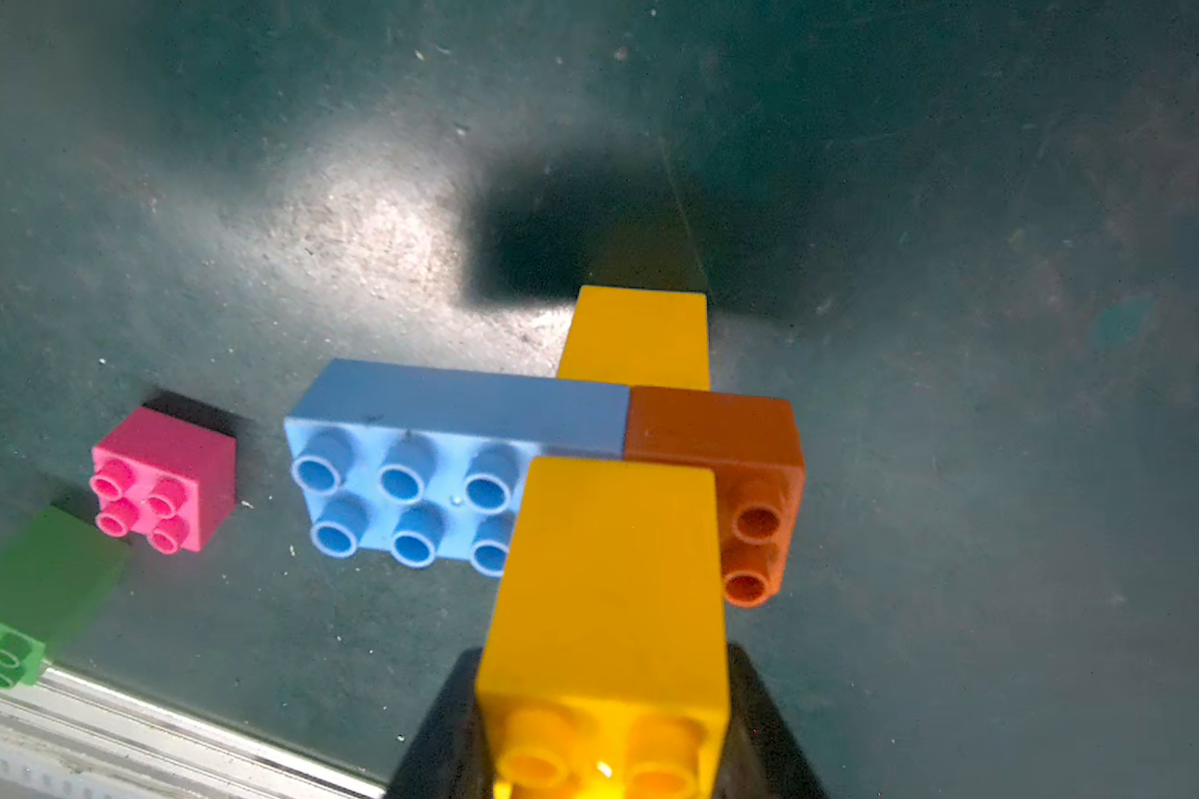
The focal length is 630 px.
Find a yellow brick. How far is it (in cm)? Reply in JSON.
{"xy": [604, 687], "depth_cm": 7.3}
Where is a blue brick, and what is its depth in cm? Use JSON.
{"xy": [413, 444], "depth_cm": 10.7}
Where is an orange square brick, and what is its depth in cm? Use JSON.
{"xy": [734, 436], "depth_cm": 10.5}
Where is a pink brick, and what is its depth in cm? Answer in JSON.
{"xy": [165, 463], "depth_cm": 18.9}
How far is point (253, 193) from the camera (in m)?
0.160
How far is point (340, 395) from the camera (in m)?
0.111
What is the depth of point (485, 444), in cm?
10.4
